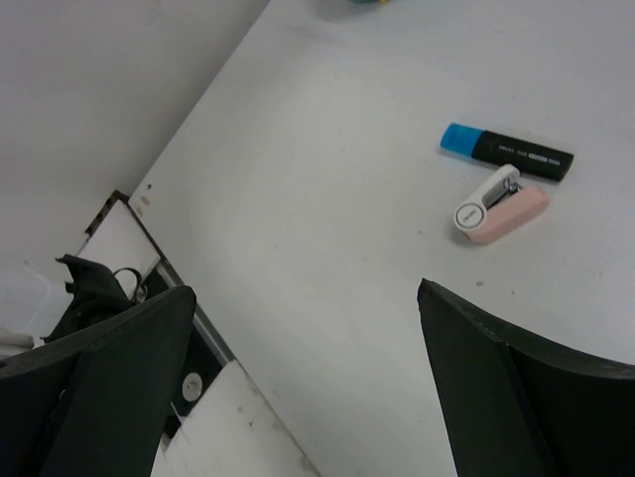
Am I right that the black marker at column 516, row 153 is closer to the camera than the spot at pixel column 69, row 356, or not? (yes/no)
No

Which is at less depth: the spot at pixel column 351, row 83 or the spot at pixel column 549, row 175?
The spot at pixel column 549, row 175

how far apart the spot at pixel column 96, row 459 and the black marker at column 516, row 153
33.1 cm

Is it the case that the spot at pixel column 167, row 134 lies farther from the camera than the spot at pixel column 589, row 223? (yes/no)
Yes

